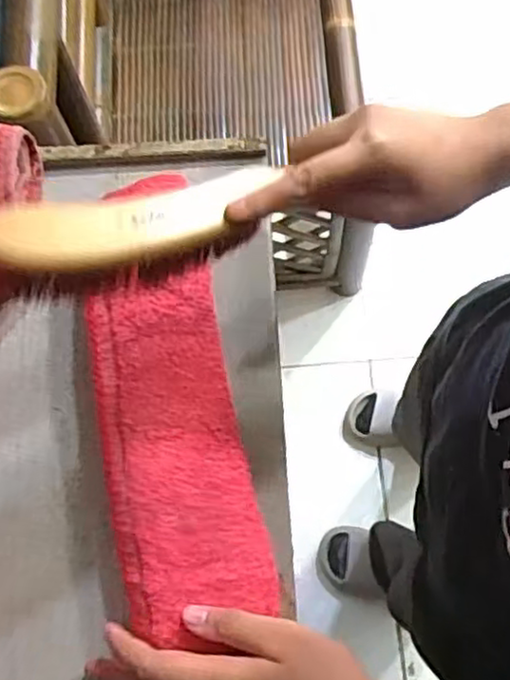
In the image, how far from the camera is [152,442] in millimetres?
406

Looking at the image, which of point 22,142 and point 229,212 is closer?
point 229,212

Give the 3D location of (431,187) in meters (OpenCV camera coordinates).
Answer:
(0.095, -0.082, 0.367)

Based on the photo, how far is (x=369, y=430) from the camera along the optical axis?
129.1 cm

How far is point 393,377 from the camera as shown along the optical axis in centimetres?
129.0

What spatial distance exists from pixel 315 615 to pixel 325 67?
944 millimetres

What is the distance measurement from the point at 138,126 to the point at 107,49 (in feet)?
0.482

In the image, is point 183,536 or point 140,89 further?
point 140,89

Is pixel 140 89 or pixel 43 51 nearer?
pixel 43 51

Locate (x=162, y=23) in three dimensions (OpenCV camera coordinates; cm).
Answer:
(-15.6, -53.9, 118.7)

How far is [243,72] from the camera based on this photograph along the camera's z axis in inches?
47.66

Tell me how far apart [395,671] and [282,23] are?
1.123m

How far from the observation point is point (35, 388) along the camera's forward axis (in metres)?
0.453

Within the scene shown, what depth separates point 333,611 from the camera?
120.4 cm

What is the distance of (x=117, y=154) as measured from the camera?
489mm

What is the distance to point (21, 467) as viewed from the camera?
1.443 ft

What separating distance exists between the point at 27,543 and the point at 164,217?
0.721ft

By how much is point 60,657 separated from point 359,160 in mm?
326

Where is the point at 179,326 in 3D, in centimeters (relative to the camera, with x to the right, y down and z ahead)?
(-4.5, -0.8, 42.7)

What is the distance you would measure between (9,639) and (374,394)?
37.89 inches

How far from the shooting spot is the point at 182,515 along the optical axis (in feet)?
1.302

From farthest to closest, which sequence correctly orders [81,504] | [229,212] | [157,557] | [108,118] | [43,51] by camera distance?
1. [108,118]
2. [43,51]
3. [81,504]
4. [157,557]
5. [229,212]

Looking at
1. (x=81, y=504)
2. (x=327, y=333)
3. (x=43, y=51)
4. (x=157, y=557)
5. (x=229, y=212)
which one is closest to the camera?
(x=229, y=212)
